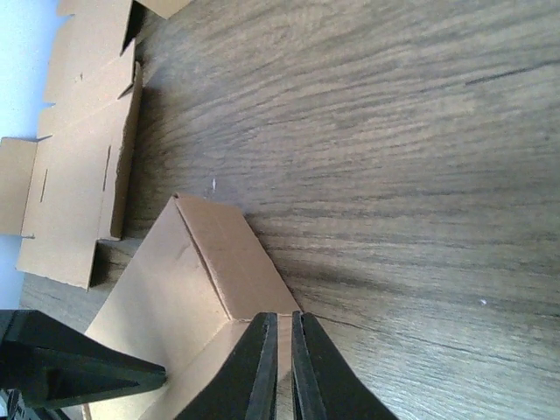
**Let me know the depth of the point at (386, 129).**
18.7cm.

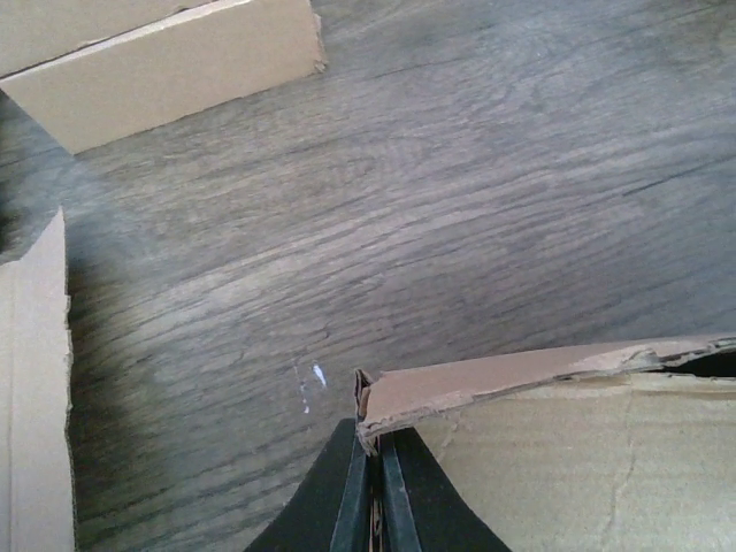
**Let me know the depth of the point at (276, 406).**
21.7cm.

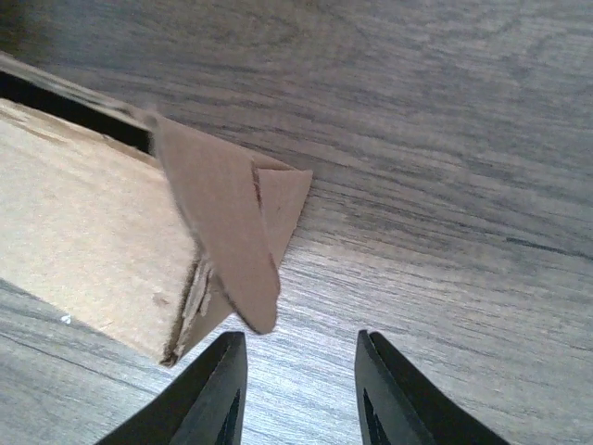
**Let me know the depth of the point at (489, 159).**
16.5cm.

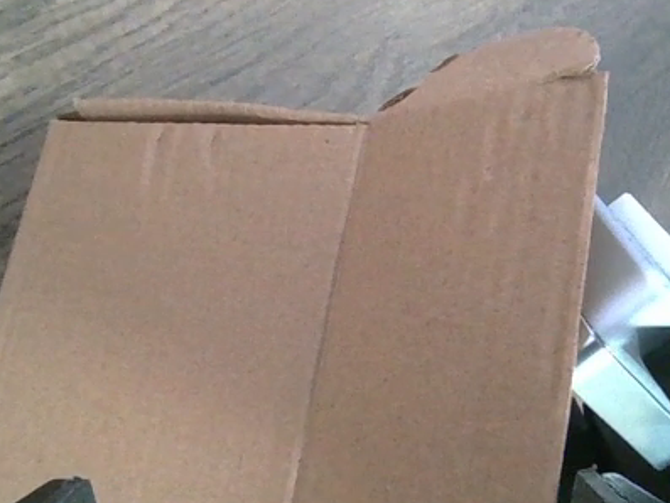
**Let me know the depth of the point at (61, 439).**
14.2cm.

